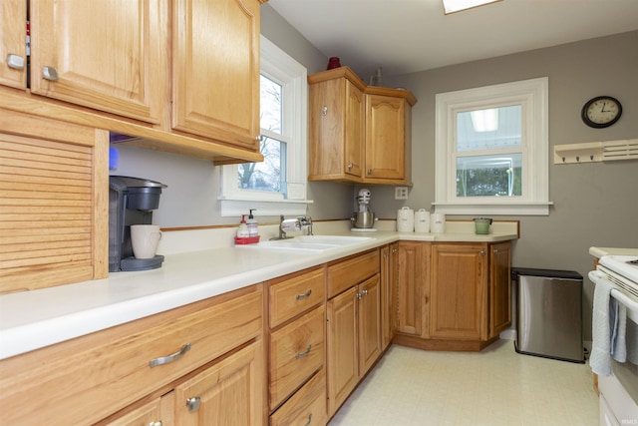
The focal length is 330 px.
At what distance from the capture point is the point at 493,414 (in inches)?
68.2

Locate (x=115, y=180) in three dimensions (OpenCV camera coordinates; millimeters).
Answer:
(-644, -104, 1027)

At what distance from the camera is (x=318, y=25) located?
92.7 inches

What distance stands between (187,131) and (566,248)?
9.63ft

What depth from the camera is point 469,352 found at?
2.50 metres

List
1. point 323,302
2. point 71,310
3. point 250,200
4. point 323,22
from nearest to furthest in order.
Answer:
point 71,310
point 323,302
point 250,200
point 323,22

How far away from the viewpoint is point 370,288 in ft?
6.59

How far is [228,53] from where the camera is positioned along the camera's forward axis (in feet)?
4.35

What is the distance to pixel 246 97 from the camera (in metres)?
1.43

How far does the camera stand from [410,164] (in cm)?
314

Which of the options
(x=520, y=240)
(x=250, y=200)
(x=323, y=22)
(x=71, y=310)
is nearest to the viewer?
(x=71, y=310)

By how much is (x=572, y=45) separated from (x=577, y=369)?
2475 mm

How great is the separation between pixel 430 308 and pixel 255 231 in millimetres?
1508

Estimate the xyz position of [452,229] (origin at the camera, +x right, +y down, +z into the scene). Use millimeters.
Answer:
(1227, 156, 2998)

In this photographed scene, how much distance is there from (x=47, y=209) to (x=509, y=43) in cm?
318

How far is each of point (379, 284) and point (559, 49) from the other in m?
2.45

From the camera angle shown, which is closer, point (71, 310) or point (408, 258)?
point (71, 310)

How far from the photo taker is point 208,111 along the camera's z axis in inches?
48.4

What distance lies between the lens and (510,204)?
109 inches

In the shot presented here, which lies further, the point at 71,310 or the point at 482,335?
the point at 482,335

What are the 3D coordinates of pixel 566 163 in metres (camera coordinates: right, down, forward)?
(2.00, -0.40, 2.63)

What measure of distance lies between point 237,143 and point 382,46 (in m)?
1.87

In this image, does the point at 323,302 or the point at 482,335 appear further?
the point at 482,335
